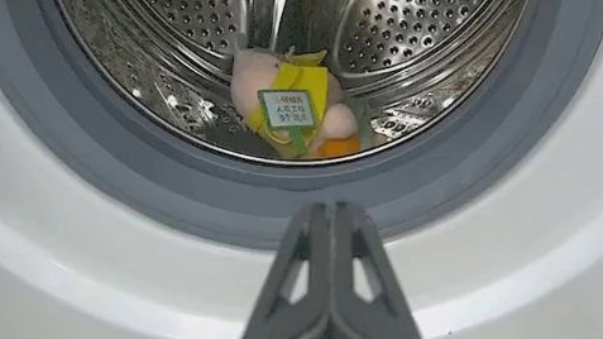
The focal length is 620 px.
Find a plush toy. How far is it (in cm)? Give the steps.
Pixel: (290, 98)
Endpoints: (234, 104), (349, 104)
Span in pixels = 349 − 234 = 115 px
Physical span ≈ 10.3 cm
Distance from the camera = focal length × physical span ÷ span in pixels = 620 × 10.3 ÷ 115 = 55.5 cm
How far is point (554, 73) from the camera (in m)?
0.336
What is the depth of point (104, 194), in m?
0.391
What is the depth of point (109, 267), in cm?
42.5
